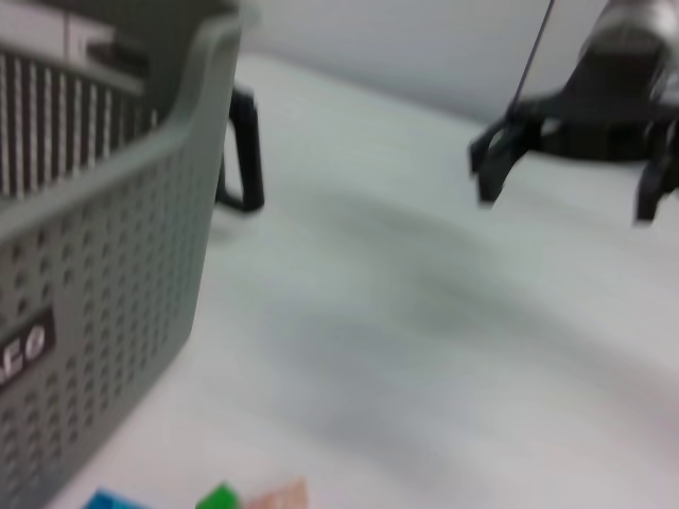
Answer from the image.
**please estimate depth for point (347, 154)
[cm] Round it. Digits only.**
67

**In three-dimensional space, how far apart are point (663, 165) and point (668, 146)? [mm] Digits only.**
12

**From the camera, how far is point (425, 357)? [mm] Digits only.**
410

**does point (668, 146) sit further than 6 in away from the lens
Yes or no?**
yes

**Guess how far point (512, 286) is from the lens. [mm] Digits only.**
508

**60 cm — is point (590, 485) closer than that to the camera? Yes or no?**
yes

